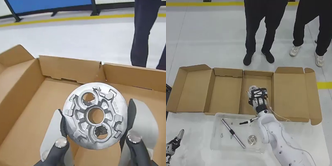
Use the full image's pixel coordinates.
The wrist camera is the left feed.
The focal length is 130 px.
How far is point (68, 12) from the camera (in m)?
1.88
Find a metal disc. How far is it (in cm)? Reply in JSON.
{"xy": [118, 109], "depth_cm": 10.9}
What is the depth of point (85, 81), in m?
0.38
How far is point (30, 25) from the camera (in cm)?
196.7
